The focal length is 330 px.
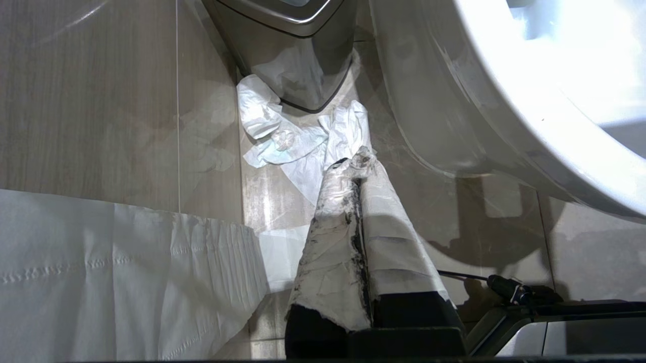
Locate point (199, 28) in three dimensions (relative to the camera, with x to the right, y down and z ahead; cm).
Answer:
(-20.6, -25.6, 53.3)

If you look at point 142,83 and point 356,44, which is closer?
point 142,83

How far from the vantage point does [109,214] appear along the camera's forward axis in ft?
0.443

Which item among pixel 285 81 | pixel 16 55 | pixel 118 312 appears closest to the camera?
pixel 118 312

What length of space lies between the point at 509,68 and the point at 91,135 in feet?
1.132

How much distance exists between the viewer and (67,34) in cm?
25.8

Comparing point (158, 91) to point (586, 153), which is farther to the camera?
point (158, 91)

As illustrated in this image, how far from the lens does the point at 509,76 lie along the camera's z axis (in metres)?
0.251

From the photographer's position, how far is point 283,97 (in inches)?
28.20

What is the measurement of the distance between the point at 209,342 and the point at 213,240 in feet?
0.271

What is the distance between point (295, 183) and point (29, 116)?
1.671 feet

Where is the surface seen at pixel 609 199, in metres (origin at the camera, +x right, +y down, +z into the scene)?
(0.215, 0.011, 0.248)

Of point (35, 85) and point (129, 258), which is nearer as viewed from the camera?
point (129, 258)

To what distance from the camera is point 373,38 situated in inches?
29.59

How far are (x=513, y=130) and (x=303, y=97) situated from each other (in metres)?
0.462

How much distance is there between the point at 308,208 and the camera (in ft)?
2.301

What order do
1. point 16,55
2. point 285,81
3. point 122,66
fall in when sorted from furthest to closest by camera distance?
point 285,81, point 122,66, point 16,55

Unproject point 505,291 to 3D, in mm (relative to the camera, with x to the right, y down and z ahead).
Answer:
(284, 167, 516)

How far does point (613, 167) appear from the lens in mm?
243

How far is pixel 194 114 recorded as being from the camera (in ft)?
1.603

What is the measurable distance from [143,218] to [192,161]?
0.328 metres

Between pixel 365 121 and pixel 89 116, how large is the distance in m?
0.521

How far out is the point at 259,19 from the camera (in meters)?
0.459
